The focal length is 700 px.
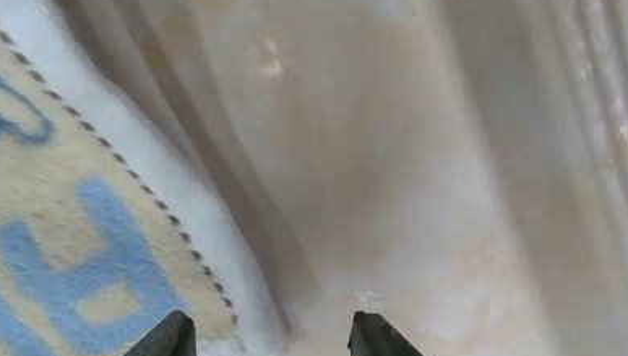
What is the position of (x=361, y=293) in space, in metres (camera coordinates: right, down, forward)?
(0.011, 0.028, 0.171)

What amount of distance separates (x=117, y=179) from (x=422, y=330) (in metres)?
0.083

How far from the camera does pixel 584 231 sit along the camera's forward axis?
0.160 m

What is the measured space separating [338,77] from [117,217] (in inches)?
2.54

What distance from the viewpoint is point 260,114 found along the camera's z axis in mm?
161

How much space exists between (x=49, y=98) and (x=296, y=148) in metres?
0.060

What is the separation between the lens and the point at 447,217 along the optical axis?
163 mm

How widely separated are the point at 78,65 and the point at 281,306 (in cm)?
7.5

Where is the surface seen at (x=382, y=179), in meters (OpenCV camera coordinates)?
(0.015, 0.001, 0.162)

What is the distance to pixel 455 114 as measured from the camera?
0.156 m

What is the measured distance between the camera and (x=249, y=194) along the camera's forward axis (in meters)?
0.167

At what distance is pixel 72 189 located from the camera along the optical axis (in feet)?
0.565

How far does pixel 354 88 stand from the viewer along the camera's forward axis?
0.157 meters

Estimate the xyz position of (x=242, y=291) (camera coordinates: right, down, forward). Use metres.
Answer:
(-0.018, 0.029, 0.174)

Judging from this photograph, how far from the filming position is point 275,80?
159mm

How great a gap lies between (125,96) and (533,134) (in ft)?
0.303

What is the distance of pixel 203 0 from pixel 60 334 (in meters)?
0.096

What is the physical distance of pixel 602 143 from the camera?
154 mm
